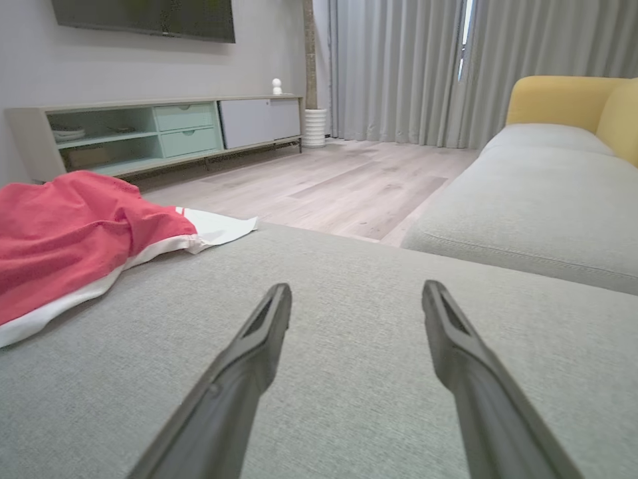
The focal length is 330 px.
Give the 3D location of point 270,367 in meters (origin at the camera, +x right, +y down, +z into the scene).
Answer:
(-0.013, 0.035, 0.088)

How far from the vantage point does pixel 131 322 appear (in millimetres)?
301

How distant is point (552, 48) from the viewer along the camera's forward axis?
2.727 m

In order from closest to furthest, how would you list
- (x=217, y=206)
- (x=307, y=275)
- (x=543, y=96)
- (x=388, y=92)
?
(x=307, y=275), (x=217, y=206), (x=543, y=96), (x=388, y=92)

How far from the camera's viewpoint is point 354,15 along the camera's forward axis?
11.649ft

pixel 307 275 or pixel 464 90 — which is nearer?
pixel 307 275

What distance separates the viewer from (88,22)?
74.34 inches

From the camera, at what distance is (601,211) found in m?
0.556

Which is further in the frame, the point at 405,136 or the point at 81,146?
the point at 405,136

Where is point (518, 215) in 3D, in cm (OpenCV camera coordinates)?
(36.5, -4.4, 57.0)

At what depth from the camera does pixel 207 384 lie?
0.071 metres

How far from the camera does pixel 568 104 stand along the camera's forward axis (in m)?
2.113

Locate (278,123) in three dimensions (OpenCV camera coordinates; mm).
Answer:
(-328, -962, 2857)

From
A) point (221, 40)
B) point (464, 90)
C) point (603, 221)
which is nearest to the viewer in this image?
point (603, 221)

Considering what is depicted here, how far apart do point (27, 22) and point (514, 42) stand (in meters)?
3.458

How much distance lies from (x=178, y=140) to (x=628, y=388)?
2352 mm

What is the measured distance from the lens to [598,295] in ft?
1.017

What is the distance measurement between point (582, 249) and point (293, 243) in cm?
44.5

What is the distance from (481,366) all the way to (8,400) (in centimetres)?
32.4

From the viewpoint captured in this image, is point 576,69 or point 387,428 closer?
point 387,428

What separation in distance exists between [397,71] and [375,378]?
3.856 metres

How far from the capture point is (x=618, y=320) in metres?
0.265

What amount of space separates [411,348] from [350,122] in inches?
157.37
